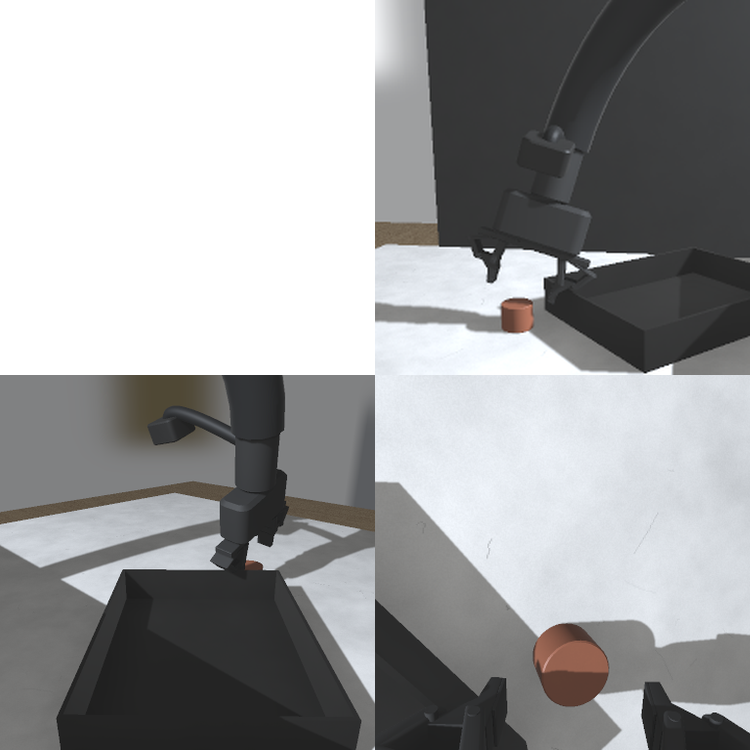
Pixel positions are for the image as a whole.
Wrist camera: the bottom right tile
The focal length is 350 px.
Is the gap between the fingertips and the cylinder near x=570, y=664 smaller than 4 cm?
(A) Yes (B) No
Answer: A
